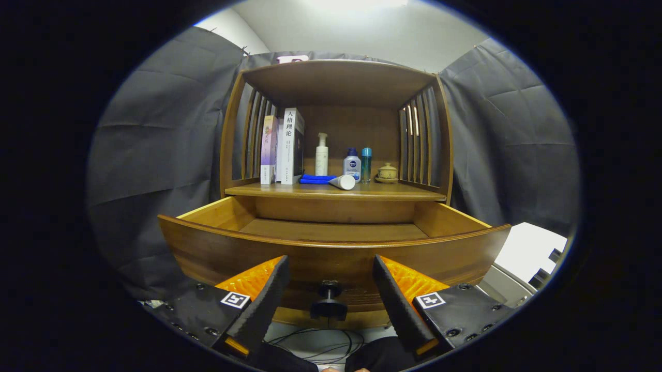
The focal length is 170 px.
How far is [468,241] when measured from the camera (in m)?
0.144

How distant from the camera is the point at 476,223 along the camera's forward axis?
20.2cm

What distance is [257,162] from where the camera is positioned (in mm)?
494

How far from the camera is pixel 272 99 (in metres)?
0.530

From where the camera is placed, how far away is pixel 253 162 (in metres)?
0.475

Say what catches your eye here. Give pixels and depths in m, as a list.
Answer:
- small lidded ceramic jar (387, 172): 0.577 m
- wooden drawer (331, 256): 0.144 m
- blue cloth (318, 177): 0.515 m
- white pump bottle (321, 155): 0.557 m
- blue-capped bottle (352, 164): 0.560 m
- white tube (343, 182): 0.402 m

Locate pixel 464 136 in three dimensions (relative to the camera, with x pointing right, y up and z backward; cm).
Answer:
(91.2, 45.8, -86.3)

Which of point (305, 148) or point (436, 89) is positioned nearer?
point (436, 89)

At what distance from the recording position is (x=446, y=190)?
33.2 centimetres

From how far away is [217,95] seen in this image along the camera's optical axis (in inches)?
28.51

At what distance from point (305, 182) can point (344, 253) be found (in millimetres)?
385

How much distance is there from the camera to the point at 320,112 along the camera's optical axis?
63.4cm

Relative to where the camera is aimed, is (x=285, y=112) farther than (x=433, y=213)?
Yes

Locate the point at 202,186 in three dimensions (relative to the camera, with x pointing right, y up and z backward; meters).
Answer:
(-0.707, 0.040, -0.702)

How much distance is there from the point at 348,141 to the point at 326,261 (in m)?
0.599

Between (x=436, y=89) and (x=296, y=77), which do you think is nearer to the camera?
(x=436, y=89)

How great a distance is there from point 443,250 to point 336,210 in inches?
13.58
